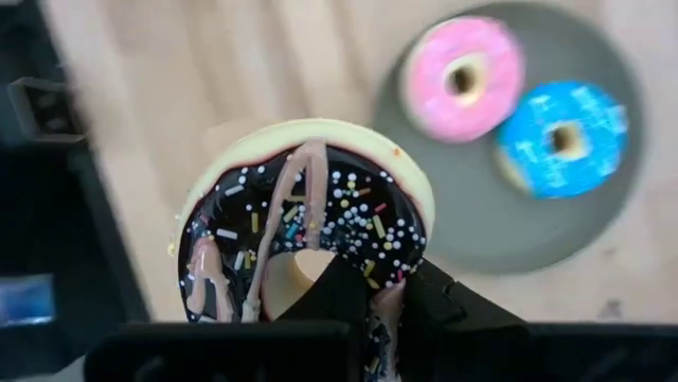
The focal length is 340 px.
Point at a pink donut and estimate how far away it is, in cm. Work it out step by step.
Location: (464, 68)
Opposite edges: (409, 116), (514, 40)
Span in pixels = √((514 − 409)² + (116 − 40)²) = 130 px
True span ≈ 8.3 cm
Distance from the camera = focal length × true span / span in pixels = 340 × 8.3 / 130 = 21.7 cm
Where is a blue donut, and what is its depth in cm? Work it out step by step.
Location: (561, 142)
Opposite edges: (521, 181), (608, 94)
Span in pixels = √((608 − 521)² + (181 − 94)²) = 123 px
True span ≈ 8.0 cm
Distance from the camera = focal length × true span / span in pixels = 340 × 8.0 / 123 = 22.1 cm
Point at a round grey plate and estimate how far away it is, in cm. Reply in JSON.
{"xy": [504, 232], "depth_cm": 26.4}
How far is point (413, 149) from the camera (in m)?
0.262
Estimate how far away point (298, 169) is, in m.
0.077
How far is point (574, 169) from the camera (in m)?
0.235
